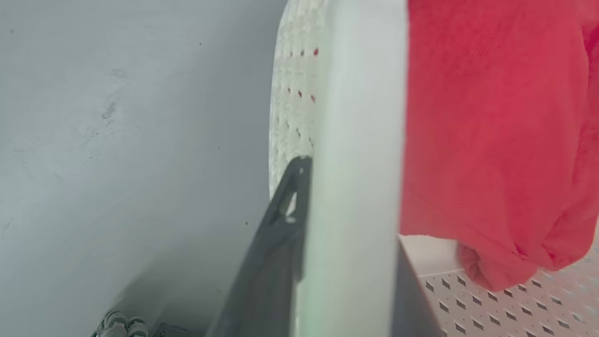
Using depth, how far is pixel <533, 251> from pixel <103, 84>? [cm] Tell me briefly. In the real scene, pixel <533, 251> and pixel <103, 84> are separated by 26.9cm, point to point.
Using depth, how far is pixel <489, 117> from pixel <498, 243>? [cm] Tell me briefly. In the real scene, pixel <489, 117> and pixel <498, 243> are separated by 7.3cm, point to point.
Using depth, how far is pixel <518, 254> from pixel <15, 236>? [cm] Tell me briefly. In the real scene, pixel <518, 254> and pixel <15, 236> are separated by 29.7cm, point to point.
